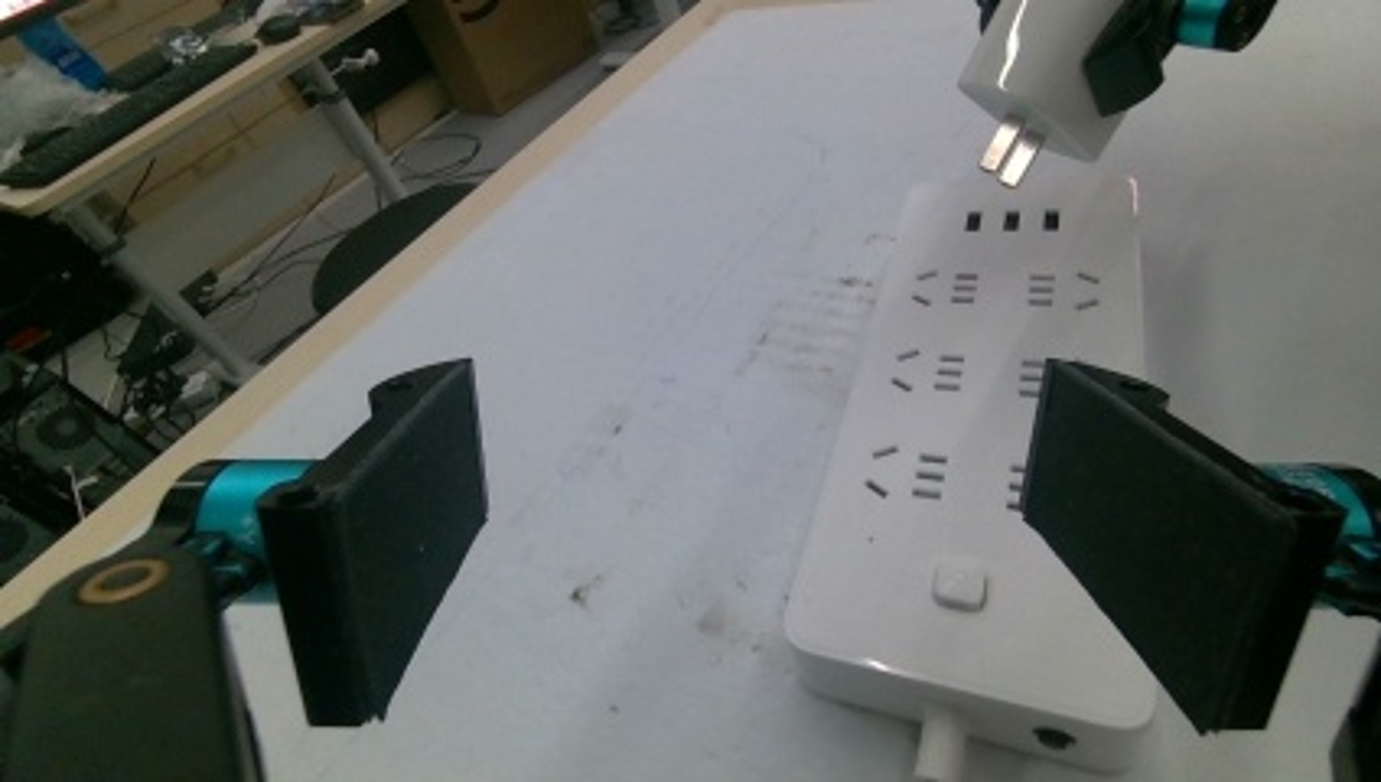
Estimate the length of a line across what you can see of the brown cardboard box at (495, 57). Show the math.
Actual size ≈ 56.3 cm
Edges: (431, 57), (587, 57)
Apparent size = 587 − 431 = 156 px
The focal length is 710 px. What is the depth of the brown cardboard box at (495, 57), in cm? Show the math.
Distance from the camera = focal length × actual size / apparent size = 710 × 56.3 / 156 = 256.2 cm
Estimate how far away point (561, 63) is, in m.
2.62
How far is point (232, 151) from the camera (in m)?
1.68
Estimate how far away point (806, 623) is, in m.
0.19
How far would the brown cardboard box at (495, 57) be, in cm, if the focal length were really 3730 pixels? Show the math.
Distance from the camera = focal length × actual size / apparent size = 3730 × 56.3 / 156 = 1346.1 cm
